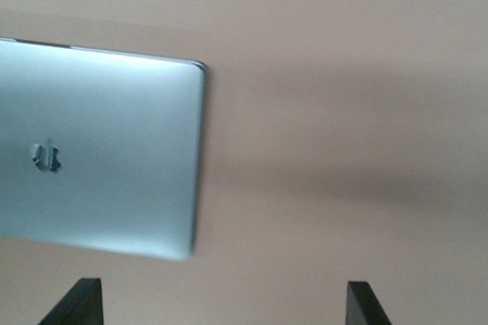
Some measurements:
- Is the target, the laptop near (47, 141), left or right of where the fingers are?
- Hmm, left.
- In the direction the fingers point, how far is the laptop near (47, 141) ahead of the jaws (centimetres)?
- 26.0 centimetres from the fingertips.
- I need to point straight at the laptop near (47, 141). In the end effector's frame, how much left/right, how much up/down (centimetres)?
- The gripper should go 19.5 centimetres left and 2.6 centimetres up.
